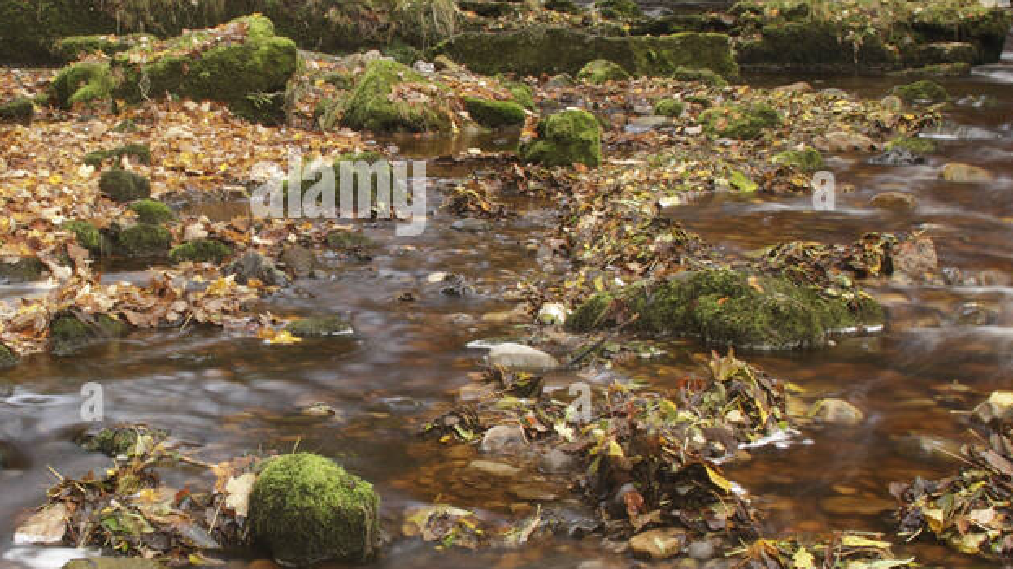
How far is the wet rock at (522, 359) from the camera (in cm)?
625.0
